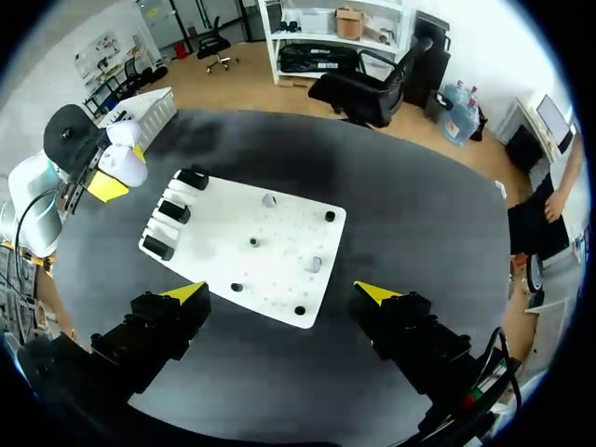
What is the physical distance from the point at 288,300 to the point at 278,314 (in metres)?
0.020

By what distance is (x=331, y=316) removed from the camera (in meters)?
0.208

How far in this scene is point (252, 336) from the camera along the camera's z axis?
0.676ft

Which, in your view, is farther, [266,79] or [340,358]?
[266,79]

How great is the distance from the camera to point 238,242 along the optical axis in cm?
25.0

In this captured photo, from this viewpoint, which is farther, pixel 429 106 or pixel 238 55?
pixel 238 55

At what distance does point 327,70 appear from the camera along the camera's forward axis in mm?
1435

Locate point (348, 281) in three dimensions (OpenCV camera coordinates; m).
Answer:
(0.075, 0.079, 0.223)

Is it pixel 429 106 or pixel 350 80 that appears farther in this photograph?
pixel 429 106

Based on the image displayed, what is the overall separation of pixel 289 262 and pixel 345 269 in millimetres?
71

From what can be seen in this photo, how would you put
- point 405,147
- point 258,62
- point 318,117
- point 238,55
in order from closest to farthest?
point 405,147, point 318,117, point 258,62, point 238,55

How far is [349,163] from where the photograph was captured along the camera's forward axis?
29.3 centimetres

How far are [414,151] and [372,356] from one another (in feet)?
1.114

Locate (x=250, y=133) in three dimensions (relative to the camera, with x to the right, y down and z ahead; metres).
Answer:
(-0.070, -0.157, 0.344)

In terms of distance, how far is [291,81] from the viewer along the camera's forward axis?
1.630 metres

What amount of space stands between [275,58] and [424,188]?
1.918 m

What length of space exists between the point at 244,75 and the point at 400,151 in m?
2.338

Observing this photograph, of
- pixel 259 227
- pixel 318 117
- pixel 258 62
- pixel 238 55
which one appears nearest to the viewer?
pixel 259 227

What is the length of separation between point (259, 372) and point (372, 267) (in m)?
0.195

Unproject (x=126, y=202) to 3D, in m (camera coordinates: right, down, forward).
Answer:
(-0.344, -0.031, 0.317)

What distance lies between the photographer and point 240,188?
0.284m

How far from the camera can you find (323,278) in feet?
0.728

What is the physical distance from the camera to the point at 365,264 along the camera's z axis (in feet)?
0.752
